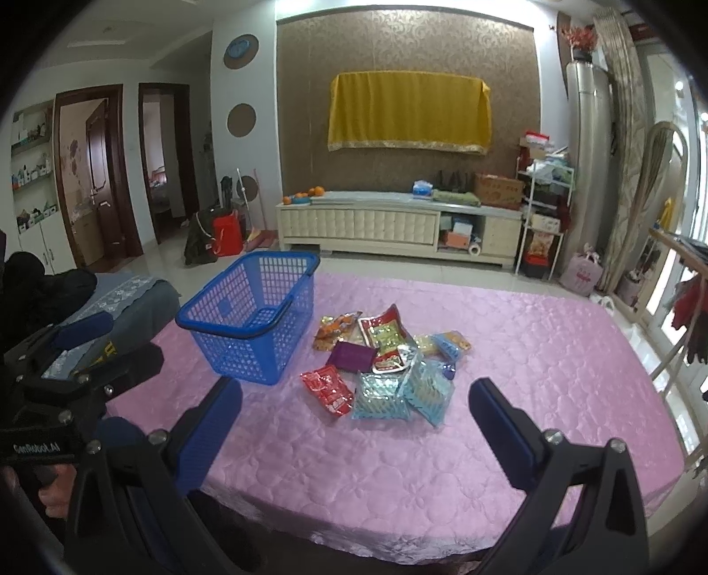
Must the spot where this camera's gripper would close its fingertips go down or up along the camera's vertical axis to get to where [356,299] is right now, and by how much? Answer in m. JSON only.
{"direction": "up", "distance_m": 0.038}

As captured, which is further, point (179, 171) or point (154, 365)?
point (179, 171)

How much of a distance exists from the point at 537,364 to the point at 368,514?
380 mm

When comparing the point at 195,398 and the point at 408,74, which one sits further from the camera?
the point at 408,74

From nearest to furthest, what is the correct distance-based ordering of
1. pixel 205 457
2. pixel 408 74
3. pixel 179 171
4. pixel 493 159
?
pixel 205 457 → pixel 408 74 → pixel 493 159 → pixel 179 171

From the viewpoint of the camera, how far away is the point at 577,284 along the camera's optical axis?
135.9 cm

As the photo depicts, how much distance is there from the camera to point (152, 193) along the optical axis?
3.25 metres

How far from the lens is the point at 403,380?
13.56 inches

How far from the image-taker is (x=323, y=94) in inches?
60.96

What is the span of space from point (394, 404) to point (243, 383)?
0.776 ft

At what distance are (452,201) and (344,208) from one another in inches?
27.45

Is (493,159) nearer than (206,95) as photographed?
Yes

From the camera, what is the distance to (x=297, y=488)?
253 mm

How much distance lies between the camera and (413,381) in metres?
0.34

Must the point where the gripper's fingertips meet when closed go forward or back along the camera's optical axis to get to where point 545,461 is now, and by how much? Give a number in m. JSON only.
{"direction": "back", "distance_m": 0.074}

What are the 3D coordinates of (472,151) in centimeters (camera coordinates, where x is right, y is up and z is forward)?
(79.7, 101.6, 152.5)

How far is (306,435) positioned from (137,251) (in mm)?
2978

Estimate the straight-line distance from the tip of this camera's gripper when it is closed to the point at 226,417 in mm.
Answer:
65

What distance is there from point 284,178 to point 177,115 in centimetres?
226.7

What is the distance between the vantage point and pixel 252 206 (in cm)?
207.8

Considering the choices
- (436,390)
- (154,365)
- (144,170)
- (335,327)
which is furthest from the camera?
(144,170)

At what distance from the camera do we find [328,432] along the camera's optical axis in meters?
0.32

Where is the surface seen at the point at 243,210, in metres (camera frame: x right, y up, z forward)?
(-0.917, 0.733, 1.991)

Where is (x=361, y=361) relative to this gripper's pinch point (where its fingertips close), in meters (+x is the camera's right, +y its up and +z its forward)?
(0.008, -0.058, 0.280)

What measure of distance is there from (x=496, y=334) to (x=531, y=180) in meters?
1.45

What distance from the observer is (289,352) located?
0.42m

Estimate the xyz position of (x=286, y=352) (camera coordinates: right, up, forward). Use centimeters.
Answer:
(-10.8, -8.3, 41.4)
